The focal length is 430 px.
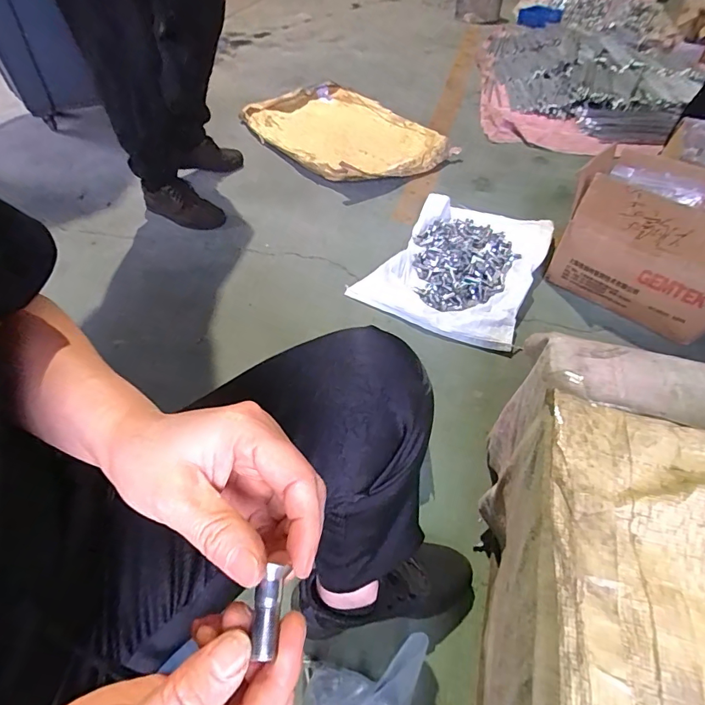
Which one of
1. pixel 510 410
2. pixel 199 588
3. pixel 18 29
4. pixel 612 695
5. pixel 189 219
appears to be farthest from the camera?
pixel 18 29

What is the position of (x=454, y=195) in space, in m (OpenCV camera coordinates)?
(0.327, -0.501, 1.389)

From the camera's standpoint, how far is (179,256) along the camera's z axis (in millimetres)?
1151

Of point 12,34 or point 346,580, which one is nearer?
point 346,580

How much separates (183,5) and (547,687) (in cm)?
152.0

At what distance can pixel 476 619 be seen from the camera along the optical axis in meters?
0.598

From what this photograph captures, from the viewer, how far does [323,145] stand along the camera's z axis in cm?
160.4

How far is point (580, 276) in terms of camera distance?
101.8 cm

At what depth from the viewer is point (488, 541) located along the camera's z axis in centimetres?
64.4

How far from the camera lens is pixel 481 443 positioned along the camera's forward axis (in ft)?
2.520

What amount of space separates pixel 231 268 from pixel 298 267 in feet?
0.569

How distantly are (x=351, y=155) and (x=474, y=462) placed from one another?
1.257 meters

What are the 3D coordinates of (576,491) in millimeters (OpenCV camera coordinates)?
(194, 121, 376)

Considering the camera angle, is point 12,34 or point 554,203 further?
point 12,34

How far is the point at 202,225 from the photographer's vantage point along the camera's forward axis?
1246 millimetres

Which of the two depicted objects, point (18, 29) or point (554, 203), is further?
point (18, 29)

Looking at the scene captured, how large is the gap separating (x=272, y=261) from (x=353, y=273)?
22.0 cm

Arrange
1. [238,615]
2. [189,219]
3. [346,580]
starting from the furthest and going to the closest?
1. [189,219]
2. [346,580]
3. [238,615]

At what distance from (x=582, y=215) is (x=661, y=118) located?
1.356 meters

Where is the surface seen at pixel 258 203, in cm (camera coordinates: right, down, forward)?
(-29.3, -46.3, 135.1)

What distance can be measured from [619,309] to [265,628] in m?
1.093

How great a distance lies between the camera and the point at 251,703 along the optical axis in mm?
165

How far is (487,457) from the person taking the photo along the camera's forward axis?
73.1 cm
